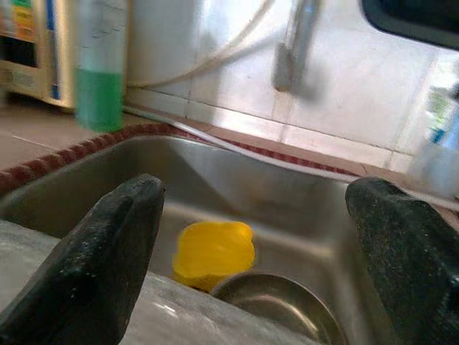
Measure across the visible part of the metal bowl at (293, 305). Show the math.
Real size ≈ 14.0 cm
Edges: (229, 278), (340, 326)
Size in pixels = √((340 − 229)² + (326 − 278)²) = 121 px
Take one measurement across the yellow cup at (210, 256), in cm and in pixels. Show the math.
Real size ≈ 10.8 cm
Edges: (173, 256), (254, 256)
Size in pixels = 254 − 173 = 81 px
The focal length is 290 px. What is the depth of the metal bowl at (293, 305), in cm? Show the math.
Distance from the camera = focal length × real size ÷ size in pixels = 290 × 14.0 ÷ 121 = 33.6 cm
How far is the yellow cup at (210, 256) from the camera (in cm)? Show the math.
Distance from the camera = focal length × real size ÷ size in pixels = 290 × 10.8 ÷ 81 = 38.7 cm
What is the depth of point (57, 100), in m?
0.395
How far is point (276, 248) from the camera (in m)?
0.477
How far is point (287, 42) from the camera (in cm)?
46.4
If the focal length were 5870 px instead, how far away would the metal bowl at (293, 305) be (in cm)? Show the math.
Distance from the camera = focal length × real size ÷ size in pixels = 5870 × 14.0 ÷ 121 = 679.2 cm
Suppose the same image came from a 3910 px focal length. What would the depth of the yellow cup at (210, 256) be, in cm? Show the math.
Distance from the camera = focal length × real size ÷ size in pixels = 3910 × 10.8 ÷ 81 = 521.3 cm
